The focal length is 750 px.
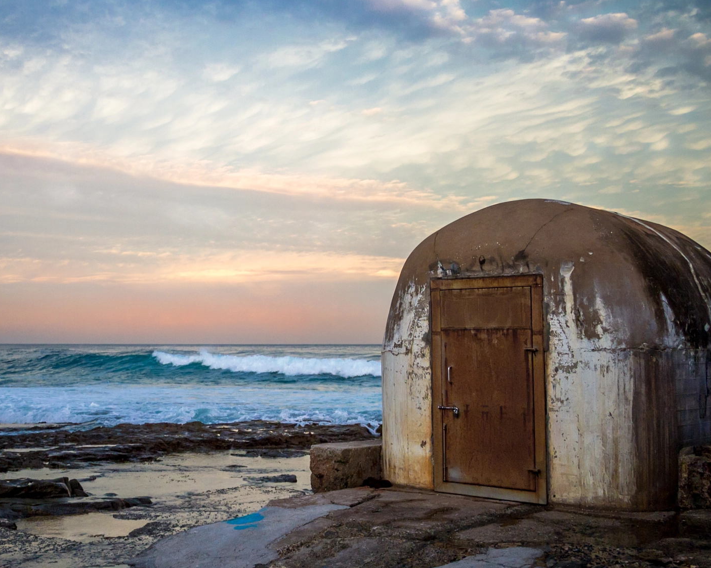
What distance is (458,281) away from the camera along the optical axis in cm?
742

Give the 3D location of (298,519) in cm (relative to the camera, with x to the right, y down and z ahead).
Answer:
(-50, 207, 677)

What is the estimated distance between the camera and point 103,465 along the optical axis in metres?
12.9

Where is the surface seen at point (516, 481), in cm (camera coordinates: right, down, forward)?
(147, 180, 705)

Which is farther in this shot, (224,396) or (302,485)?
(224,396)

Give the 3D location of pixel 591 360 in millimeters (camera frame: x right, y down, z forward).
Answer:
(2061, 668, 6728)

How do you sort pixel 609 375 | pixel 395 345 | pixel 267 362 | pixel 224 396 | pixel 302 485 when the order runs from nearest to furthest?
pixel 609 375 → pixel 395 345 → pixel 302 485 → pixel 224 396 → pixel 267 362

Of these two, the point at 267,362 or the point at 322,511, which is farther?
the point at 267,362

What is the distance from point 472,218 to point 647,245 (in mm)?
1660

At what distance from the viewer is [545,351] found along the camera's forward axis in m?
6.93

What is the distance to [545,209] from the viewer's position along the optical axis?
24.3 ft

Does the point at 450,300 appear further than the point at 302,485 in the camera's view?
No

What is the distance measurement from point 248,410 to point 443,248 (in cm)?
1604

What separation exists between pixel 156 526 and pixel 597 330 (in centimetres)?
491

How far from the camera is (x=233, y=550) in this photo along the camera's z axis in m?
6.29

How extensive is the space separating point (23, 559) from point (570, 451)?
16.2 feet

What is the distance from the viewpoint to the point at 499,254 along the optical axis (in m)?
7.25

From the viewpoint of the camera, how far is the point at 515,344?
7.07m

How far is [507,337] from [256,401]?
1911cm

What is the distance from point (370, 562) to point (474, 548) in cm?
78

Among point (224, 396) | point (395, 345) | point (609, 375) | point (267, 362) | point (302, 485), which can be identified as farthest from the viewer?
point (267, 362)

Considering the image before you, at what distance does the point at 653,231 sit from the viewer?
7.81 metres

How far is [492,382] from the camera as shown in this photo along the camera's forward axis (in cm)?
717
